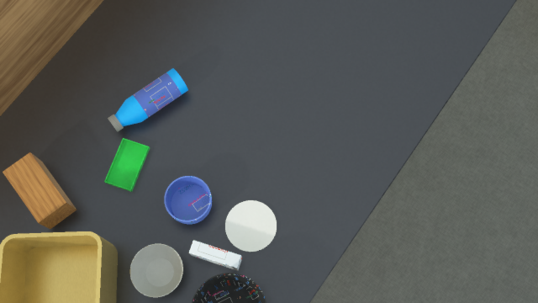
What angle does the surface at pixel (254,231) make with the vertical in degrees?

90 degrees

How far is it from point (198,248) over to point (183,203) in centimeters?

9.8 cm

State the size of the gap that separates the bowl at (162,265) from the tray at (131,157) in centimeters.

11.1 cm

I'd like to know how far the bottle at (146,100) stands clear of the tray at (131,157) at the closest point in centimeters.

1.4 cm

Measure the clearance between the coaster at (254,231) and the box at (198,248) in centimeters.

1.3 cm

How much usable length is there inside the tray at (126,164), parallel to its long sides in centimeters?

8.2 cm

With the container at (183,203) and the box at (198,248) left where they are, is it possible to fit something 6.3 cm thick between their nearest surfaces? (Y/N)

N

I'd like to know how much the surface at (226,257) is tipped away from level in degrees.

0 degrees

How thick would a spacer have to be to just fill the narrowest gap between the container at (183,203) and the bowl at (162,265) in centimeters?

4.5 cm

